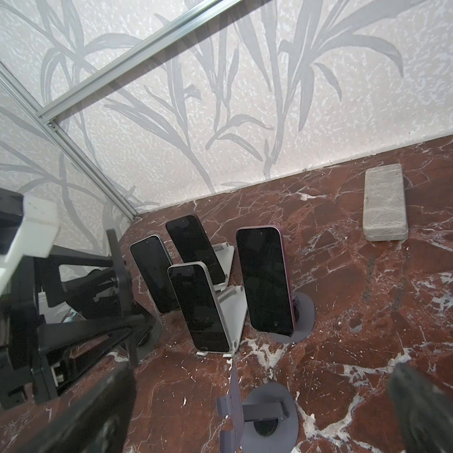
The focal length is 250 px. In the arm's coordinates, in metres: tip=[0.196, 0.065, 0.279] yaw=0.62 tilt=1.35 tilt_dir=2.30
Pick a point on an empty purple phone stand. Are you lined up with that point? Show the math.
Empty purple phone stand: at (270, 415)
Going straight down, the gripper lands: below the picture
Error right in the picture ≈ -0.104 m
Error up in the picture ≈ 0.058 m
Picture right, in the arm's axes = (cos(yaw), sin(yaw)) = (cos(0.62), sin(0.62)) = (0.814, 0.581)
Picture up, in the arm's axes = (-sin(yaw), cos(yaw)) = (-0.581, 0.814)
Move = error right × picture right + error up × picture up = -0.104 × (0.814, 0.581) + 0.058 × (-0.581, 0.814) = (-0.118, -0.013) m
Goal = tip + move = (0.196, 0.065) + (-0.118, -0.013) = (0.078, 0.052) m
Distance to move = √((-0.118)² + (-0.013)²) = 0.119 m
Lined up (within 0.02 m)? 0.119 ≥ 0.02, so no
